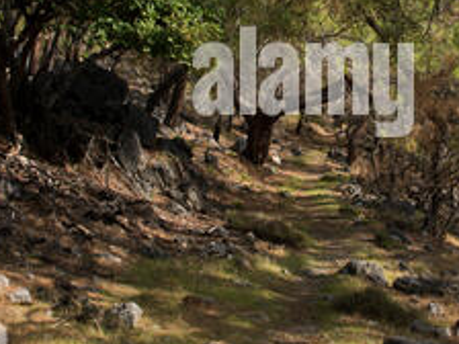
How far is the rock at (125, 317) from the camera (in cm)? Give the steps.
Opposite edges: (103, 315), (143, 315)
Actual size ≈ 34.6 cm
Apparent size = 143 - 103 = 40 px
Focal length ≈ 640 px
Distance from the camera = focal length · actual size / apparent size = 640 · 34.6 / 40 = 553.6 cm
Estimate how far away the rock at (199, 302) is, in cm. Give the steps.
Opposite edges: (180, 302), (215, 303)
Actual size ≈ 35.5 cm
Apparent size = √((215 - 180)² + (303 - 302)²) = 35 px
Distance from the camera = focal length · actual size / apparent size = 640 · 35.5 / 35 = 649.1 cm
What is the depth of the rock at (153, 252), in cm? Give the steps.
Opposite edges: (140, 251), (165, 252)
Actual size ≈ 30.8 cm
Apparent size = √((165 - 140)² + (252 - 251)²) = 25 px
Distance from the camera = focal length · actual size / apparent size = 640 · 30.8 / 25 = 788.5 cm
